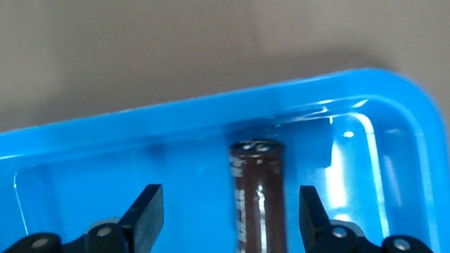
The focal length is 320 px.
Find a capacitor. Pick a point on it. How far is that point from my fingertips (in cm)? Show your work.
Where the fingertips would meet: at (230, 209), depth: about 16.4 cm
Capacitor: at (258, 204), depth: about 15.1 cm
Ahead = object depth - fingertip depth = 15.1 - 16.4 = -1.3 cm
Right of the fingertips: about 1.4 cm
Down from the fingertips: about -0.7 cm
Straight-line distance = sqrt(ahead^2 + right^2 + down^2) = sqrt((-1.3)^2 + 1.4^2 + (-0.7)^2) = 2.0 cm
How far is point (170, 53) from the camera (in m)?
0.177
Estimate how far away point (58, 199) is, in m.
0.188
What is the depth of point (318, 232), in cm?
11.8
